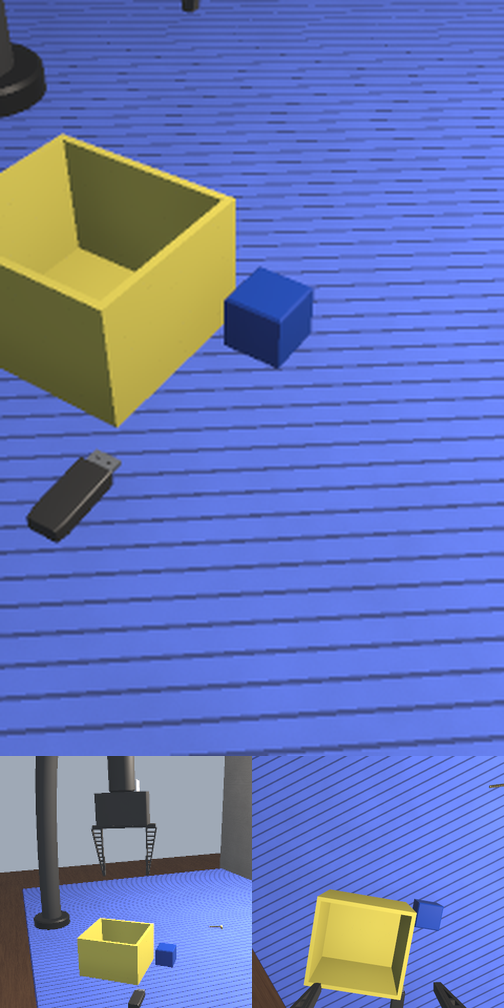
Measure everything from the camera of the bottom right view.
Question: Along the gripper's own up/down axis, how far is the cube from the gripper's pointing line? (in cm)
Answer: up 2.1

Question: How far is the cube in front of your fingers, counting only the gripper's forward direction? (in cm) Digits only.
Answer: 14.4

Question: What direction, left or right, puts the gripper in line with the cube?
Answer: right

